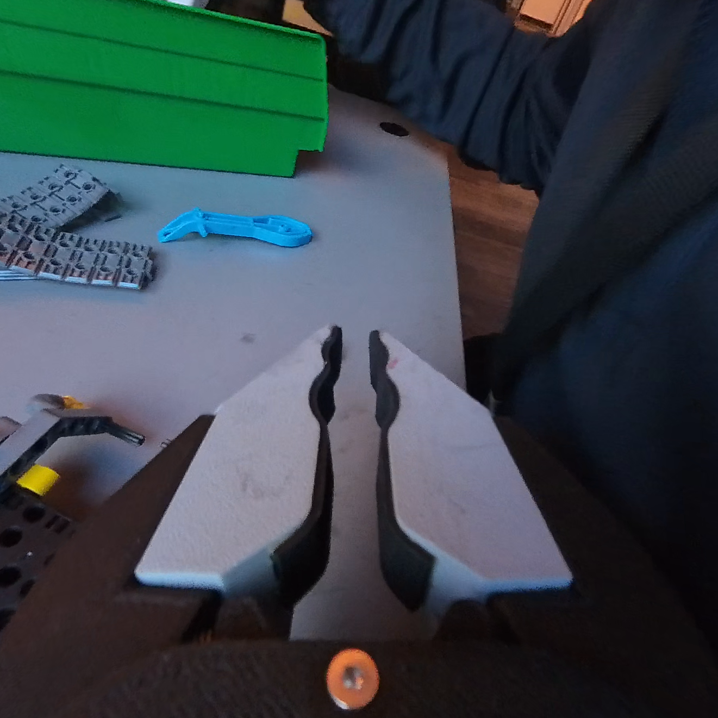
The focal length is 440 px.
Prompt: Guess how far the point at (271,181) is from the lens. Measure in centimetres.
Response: ~36 centimetres

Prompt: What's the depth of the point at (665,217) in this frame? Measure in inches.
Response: ~7 inches

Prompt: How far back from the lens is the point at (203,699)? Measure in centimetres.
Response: ~5 centimetres

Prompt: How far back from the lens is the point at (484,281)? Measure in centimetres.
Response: ~160 centimetres

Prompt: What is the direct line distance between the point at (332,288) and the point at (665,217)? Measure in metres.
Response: ~0.18 metres

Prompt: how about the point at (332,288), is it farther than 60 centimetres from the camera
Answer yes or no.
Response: no

